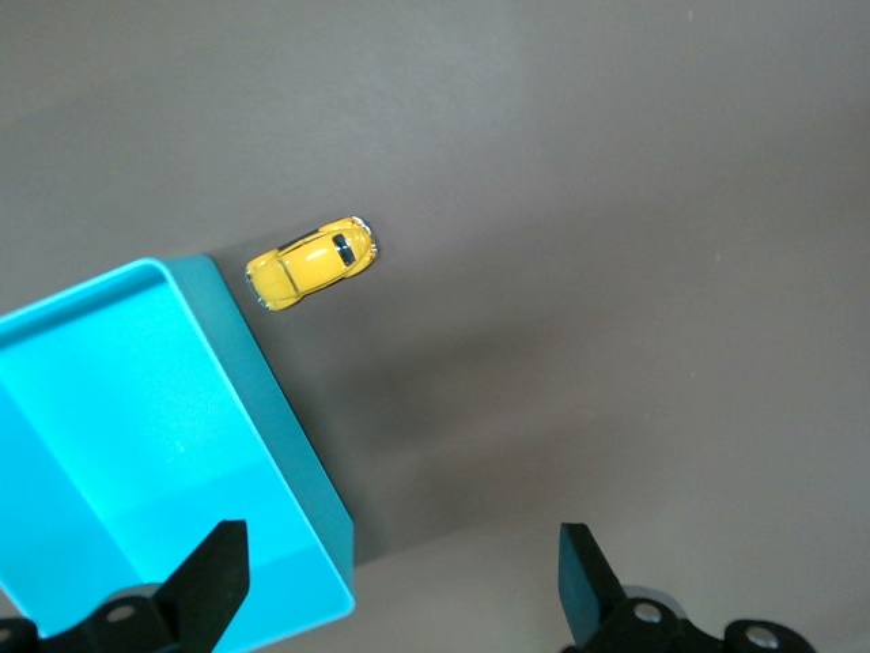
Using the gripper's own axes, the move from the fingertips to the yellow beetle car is 7.5 cm to the left, 10.0 cm up and 25.8 cm forward.
